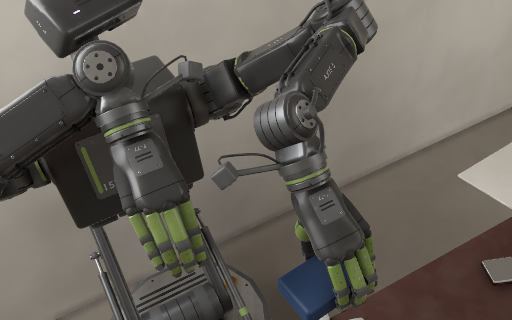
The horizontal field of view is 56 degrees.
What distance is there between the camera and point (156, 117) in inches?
35.58

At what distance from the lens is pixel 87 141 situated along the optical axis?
2.833ft

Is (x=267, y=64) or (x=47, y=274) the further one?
(x=47, y=274)

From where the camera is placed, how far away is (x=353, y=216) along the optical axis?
0.599 m

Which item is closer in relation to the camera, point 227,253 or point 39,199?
point 39,199

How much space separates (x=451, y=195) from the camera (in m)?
2.089

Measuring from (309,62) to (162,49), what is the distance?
90.2 cm

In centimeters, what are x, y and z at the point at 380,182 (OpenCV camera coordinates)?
(57.3, 10.4, 220.4)

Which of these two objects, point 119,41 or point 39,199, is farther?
point 39,199

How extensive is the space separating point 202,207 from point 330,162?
60.2cm

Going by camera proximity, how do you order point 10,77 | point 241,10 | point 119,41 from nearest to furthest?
point 10,77 → point 119,41 → point 241,10

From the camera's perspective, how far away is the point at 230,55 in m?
1.573

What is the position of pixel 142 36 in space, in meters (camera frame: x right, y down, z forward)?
(-0.333, -0.362, 1.402)

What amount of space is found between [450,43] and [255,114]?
172.0cm

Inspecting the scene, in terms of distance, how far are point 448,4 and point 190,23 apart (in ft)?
3.598

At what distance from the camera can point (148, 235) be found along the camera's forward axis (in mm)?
556

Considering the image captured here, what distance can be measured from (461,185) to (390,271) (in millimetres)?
596

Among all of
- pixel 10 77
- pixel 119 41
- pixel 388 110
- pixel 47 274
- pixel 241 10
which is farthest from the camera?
pixel 388 110

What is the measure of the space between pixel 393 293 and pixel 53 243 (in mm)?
1234

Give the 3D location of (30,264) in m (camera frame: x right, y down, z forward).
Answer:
(-0.772, 0.358, 1.638)

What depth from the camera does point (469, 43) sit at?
2.103 metres

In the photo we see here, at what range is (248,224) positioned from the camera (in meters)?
2.051

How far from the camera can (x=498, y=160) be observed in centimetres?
103.4
